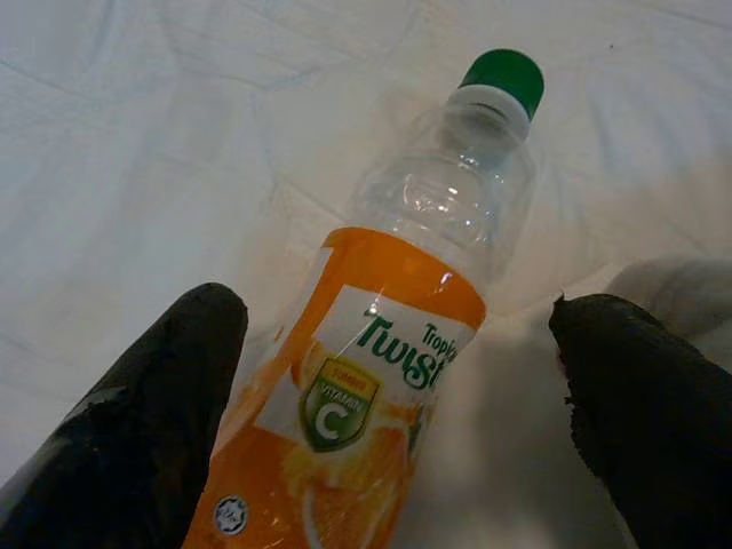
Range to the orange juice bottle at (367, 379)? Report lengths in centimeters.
Around 12 centimeters.

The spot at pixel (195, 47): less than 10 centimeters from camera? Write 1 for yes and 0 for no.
0

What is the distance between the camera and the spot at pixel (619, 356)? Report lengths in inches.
Around 3 inches.

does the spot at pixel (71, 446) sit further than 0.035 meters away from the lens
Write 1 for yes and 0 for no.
1

